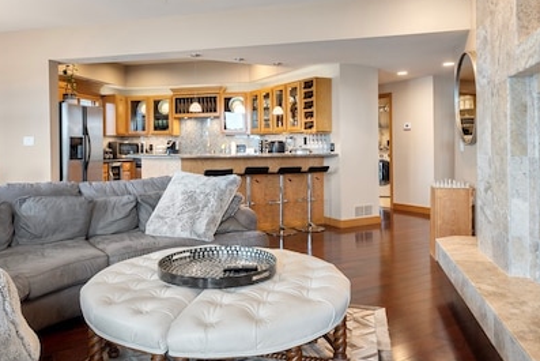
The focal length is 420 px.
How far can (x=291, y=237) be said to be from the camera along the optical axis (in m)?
5.51

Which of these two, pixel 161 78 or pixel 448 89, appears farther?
pixel 161 78

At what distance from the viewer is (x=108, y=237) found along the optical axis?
3178mm

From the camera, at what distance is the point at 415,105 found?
735 centimetres

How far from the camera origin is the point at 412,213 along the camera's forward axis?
7364mm

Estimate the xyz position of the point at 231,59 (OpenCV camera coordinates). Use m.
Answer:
(-0.53, -1.67, 5.59)

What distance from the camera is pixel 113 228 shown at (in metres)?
3.32

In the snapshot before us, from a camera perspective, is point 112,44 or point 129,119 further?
point 129,119

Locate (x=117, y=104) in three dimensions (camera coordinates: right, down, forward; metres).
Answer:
(-3.29, -1.65, 8.70)

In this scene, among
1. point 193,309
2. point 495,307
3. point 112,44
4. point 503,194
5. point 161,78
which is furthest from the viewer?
point 161,78

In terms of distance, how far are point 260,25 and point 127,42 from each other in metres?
1.76

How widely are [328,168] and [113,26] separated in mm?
3535

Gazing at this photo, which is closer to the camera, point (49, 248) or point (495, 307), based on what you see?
point (495, 307)

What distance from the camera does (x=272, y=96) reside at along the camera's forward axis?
7.40 metres

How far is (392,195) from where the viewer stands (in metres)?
7.89

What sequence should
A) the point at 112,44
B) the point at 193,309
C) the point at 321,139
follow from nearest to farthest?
the point at 193,309
the point at 112,44
the point at 321,139

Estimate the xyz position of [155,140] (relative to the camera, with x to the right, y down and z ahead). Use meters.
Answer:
(-2.56, -0.89, 9.13)

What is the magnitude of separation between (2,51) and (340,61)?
15.3 feet

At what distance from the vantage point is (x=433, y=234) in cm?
430

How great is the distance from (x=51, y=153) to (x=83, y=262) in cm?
328

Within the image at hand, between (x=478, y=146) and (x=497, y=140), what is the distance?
454mm

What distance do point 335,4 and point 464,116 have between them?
182 cm

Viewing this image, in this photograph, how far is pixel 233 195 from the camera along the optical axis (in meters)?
3.47
